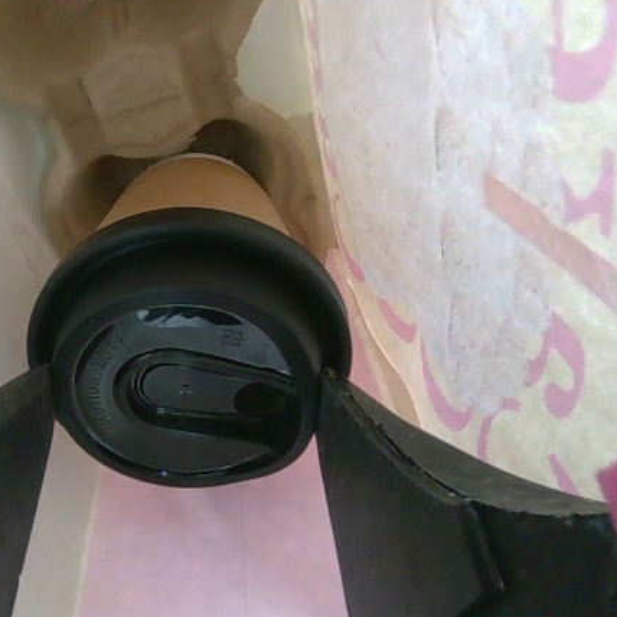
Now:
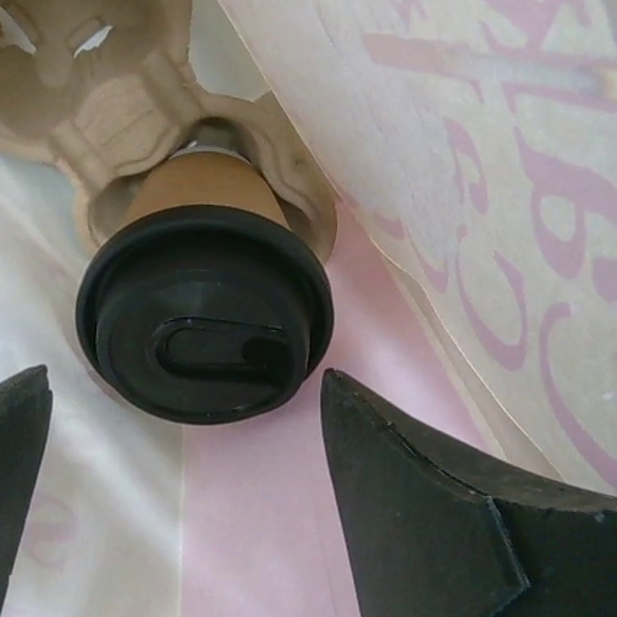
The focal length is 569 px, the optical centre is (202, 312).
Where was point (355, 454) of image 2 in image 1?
on the gripper
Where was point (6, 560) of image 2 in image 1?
on the gripper
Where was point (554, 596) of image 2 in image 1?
on the gripper
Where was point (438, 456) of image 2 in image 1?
on the gripper
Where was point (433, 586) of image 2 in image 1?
on the gripper
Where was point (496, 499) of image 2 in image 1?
on the gripper
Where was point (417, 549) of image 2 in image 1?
on the gripper
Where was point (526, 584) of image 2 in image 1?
on the gripper
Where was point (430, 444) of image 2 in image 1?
on the gripper
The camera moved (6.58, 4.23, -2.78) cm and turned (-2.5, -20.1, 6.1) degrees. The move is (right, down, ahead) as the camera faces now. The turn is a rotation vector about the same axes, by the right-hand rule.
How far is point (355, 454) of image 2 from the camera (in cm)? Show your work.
Same point in image 1: it moves with the camera, so can't triangulate
Depth ≈ 11.6 cm
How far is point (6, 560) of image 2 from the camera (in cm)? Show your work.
Same point in image 1: it moves with the camera, so can't triangulate
Depth ≈ 12.0 cm
